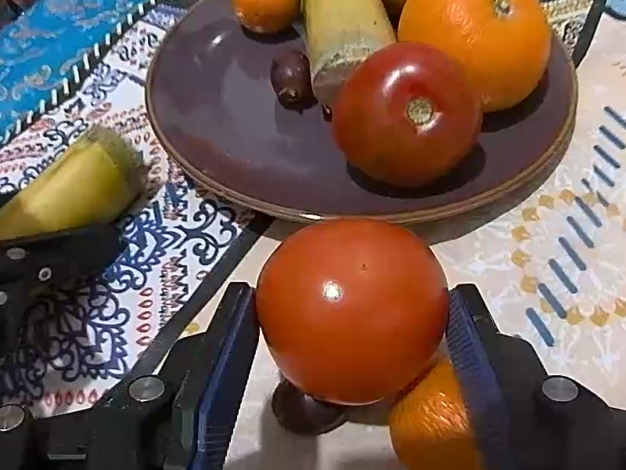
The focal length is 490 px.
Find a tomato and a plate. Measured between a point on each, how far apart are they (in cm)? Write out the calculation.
Tomato: at (408, 115), depth ≈ 14.8 cm
Plate: at (216, 118), depth ≈ 20.2 cm
Gap in the image plane ≈ 7.5 cm
Depth gap = 20.2 − 14.8 = 5.4 cm
Total distance = √(gap in the image plane² + depth gap²) = √(7.5² + 5.4²) = 9.2 cm
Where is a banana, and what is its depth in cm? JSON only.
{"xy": [95, 178], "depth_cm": 17.0}
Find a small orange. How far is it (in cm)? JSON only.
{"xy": [473, 12], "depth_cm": 17.0}
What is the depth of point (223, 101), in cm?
21.3
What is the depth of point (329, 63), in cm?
17.8
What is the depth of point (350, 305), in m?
0.102
